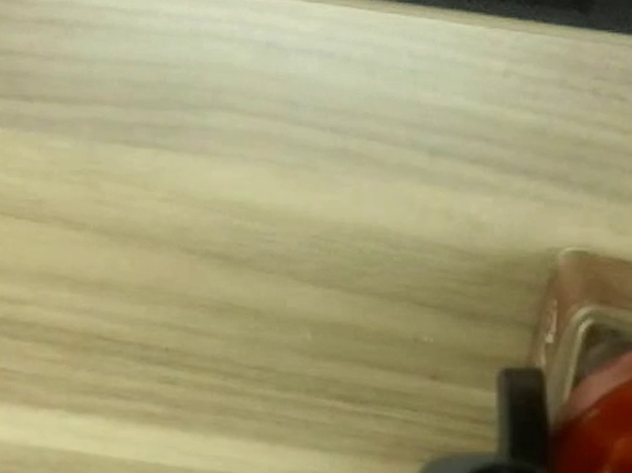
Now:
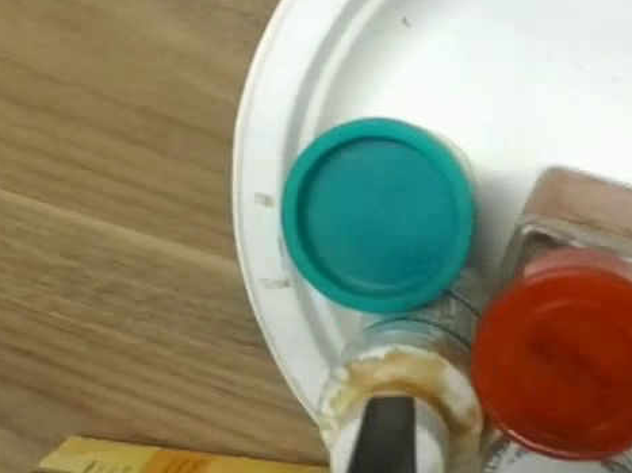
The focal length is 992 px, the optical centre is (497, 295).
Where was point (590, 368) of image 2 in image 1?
moved
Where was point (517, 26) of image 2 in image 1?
out of view
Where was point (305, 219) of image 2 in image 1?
out of view
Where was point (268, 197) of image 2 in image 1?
out of view
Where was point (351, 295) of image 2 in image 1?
out of view
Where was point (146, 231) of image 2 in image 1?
out of view
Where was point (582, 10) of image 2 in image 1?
out of view
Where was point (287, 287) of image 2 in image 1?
out of view
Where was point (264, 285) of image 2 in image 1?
out of view
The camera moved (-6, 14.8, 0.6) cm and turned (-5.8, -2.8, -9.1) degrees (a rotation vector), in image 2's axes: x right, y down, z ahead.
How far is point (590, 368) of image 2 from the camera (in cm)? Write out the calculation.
In image 1: it moved, so can't triangulate
Depth by eye ≈ 20.4 cm
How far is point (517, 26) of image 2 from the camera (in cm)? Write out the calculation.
In image 1: out of view, so can't triangulate
Depth by eye ≈ 28.7 cm
